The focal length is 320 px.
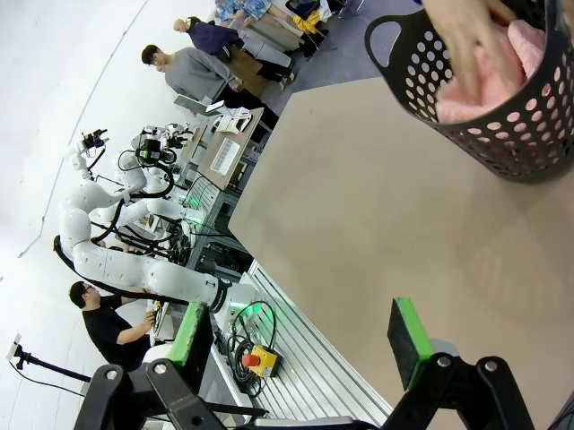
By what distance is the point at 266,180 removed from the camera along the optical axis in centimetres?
111.0

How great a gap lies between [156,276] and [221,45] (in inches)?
114.42

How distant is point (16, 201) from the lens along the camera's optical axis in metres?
3.077

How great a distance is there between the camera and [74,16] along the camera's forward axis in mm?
2723

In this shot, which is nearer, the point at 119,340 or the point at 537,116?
the point at 537,116

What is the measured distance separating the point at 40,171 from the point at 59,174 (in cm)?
27.6

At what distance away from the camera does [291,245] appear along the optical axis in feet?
2.693

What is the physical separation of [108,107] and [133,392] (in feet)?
13.474

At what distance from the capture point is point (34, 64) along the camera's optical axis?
268.4 cm

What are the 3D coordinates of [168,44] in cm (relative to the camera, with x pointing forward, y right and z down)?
(334.8, -145.7, -214.7)

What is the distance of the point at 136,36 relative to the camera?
3156mm

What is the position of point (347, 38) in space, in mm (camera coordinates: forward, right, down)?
(3144, 654, -2018)

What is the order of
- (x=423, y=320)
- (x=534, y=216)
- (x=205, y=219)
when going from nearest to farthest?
(x=534, y=216) < (x=423, y=320) < (x=205, y=219)

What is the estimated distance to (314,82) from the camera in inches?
132.79

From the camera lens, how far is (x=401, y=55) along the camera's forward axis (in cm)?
38.1

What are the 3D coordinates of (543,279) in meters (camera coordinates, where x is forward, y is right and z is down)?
(0.308, 0.317, 0.072)

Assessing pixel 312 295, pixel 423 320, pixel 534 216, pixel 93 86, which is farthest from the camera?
pixel 93 86

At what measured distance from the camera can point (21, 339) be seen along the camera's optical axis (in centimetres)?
225.8

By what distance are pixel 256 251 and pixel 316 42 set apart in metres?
3.609

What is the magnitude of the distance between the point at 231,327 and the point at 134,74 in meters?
3.495

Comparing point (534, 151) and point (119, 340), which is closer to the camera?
point (534, 151)

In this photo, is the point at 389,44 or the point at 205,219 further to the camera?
the point at 389,44

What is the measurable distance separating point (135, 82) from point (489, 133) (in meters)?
4.014
